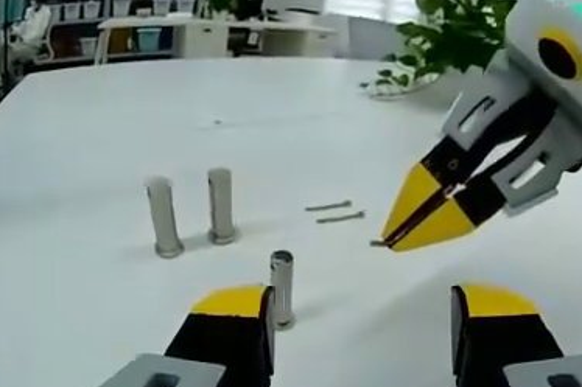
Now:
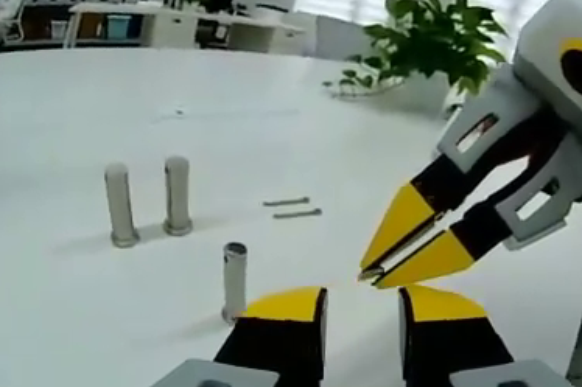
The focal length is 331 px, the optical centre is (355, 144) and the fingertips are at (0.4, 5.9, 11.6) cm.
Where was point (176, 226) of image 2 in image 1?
[221, 235]
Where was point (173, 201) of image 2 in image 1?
[217, 211]
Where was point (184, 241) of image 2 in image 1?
[229, 250]
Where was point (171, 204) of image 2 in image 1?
[215, 214]
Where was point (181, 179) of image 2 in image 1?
[223, 189]
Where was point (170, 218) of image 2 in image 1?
[214, 228]
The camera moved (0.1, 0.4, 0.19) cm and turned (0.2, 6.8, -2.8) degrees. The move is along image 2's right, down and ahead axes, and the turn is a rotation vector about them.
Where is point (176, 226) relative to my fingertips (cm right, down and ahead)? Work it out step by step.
In image 1: (221, 235)
Lens distortion: too large to triangulate
Depth ~ 24.3 cm
Right of the camera ~ -15.1 cm
Down from the camera ~ 6.9 cm
Offset = (right, down, depth) - fingertips = (-15.1, 6.9, 24.3) - (0.4, 5.9, 11.6) = (-15.5, 1.0, 12.7) cm
Between the fingers? no
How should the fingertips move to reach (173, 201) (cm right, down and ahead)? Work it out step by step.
In image 1: (217, 211)
Lens distortion: too large to triangulate
Depth ~ 23.4 cm
Right of the camera ~ -14.6 cm
Down from the camera ~ 4.6 cm
Offset = (right, down, depth) - fingertips = (-14.6, 4.6, 23.4) - (0.4, 5.9, 11.6) = (-15.0, -1.3, 11.8) cm
Between the fingers? no
